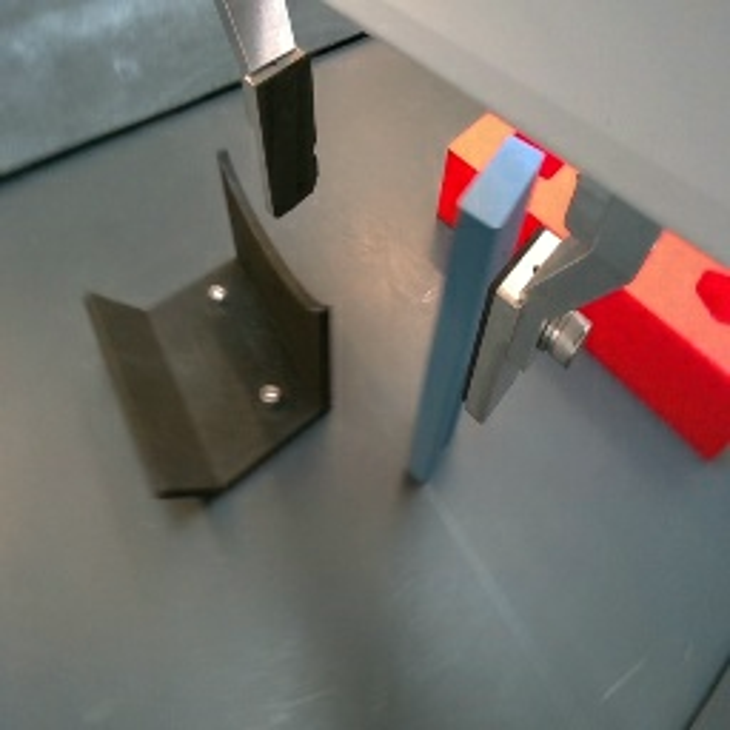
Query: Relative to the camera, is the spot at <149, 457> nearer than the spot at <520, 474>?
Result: Yes.
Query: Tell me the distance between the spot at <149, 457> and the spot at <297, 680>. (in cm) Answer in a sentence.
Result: The real-world distance between the spot at <149, 457> and the spot at <297, 680> is approximately 11.3 centimeters.
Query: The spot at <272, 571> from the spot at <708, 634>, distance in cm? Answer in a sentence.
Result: Measured point to point, the spot at <272, 571> and the spot at <708, 634> are 23.3 centimeters apart.
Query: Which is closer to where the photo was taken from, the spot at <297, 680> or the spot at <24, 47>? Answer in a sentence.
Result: Between the spot at <297, 680> and the spot at <24, 47>, the one closer to the camera is the spot at <297, 680>.
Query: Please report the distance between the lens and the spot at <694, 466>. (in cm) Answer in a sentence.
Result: The spot at <694, 466> has a depth from the camera of 27.6 centimeters.
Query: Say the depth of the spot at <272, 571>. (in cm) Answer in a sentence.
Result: From where the picture was taken, the spot at <272, 571> is about 24.1 centimeters away.
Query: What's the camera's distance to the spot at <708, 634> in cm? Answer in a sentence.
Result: The z-distance from the camera to the spot at <708, 634> is 23.4 centimeters.
